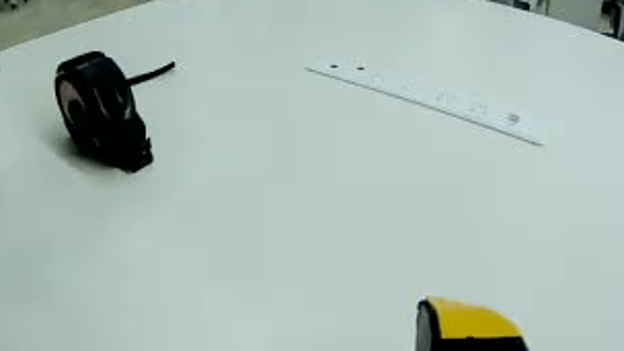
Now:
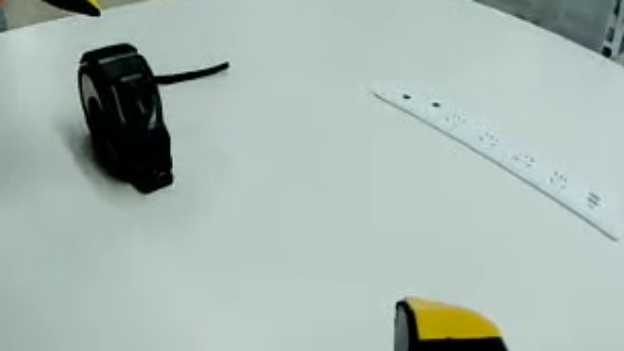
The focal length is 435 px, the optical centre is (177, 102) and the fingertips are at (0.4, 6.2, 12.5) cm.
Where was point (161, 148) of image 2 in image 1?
[138, 134]
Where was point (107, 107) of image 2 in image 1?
[90, 105]
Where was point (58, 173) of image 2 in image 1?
[46, 170]
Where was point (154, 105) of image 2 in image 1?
[128, 98]
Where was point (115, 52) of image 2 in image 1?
[88, 58]
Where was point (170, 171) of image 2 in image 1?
[150, 151]
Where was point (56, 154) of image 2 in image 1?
[41, 155]
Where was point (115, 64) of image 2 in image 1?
[91, 68]
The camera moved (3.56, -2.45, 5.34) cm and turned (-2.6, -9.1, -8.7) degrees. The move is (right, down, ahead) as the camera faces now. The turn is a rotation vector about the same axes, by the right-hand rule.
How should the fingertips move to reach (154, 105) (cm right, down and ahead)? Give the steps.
Match in image 1: (128, 98)
Lens distortion: small
Corrected for the turn = (128, 98) rotated by (2.6, 9.1, 8.7) degrees = (200, 76)
Parallax in x = 200 - 154 = 46 px
Pixels from centre = 200 - 177 = 23 px
Depth = (focal length * move right - pixels from centre * move ahead) / parallax = (435 * 3.56 - 23 * 5.34) / 46 = (1548.6 - 122.82) / 46 = 1425.78 / 46 = 31.0 cm
Right of the camera = (x - centre x) * depth / focal length = (154 - 177) * 31.0 / 435 = -1.6 cm
Down from the camera = (y - centre y) * depth / focal length = (105 - 102) * 31.0 / 435 = 0.2 cm
Offset = (right, down, depth) - fingertips = (-1.6, 0.2, 31.0) - (0.4, 6.2, 12.5) = (-2.0, -6.0, 18.5) cm
Between the fingers? no
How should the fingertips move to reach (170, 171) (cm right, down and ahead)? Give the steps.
Match in image 1: (150, 151)
Lens distortion: small
Corrected for the turn = (150, 151) rotated by (2.6, 9.1, 8.7) degrees = (213, 132)
Parallax in x = 213 - 170 = 43 px
Pixels from centre = 213 - 177 = 36 px
Depth = (focal length * move right - pixels from centre * move ahead) / parallax = (435 * 3.56 - 36 * 5.34) / 43 = (1548.6 - 192.24) / 43 = 1356.36 / 43 = 31.5 cm
Right of the camera = (x - centre x) * depth / focal length = (170 - 177) * 31.5 / 435 = -0.5 cm
Down from the camera = (y - centre y) * depth / focal length = (171 - 102) * 31.5 / 435 = 5.0 cm
Offset = (right, down, depth) - fingertips = (-0.5, 5.0, 31.5) - (0.4, 6.2, 12.5) = (-0.9, -1.2, 19.0) cm
Between the fingers? no
